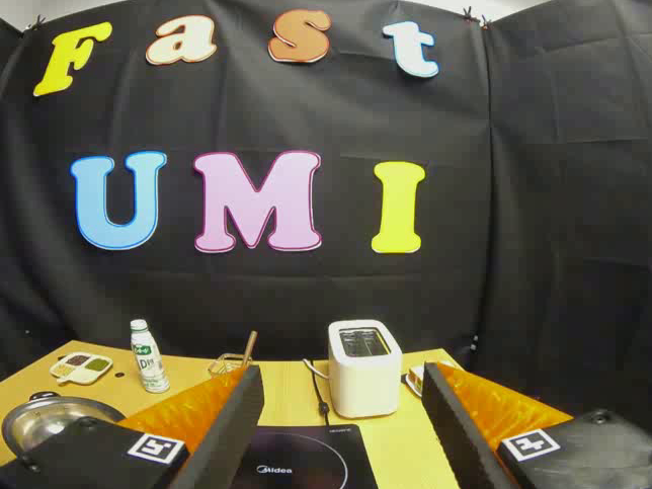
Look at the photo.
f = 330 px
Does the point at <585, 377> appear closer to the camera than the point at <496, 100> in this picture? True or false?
true

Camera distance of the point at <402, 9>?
94.7 cm

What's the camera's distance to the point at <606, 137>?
59.8 cm

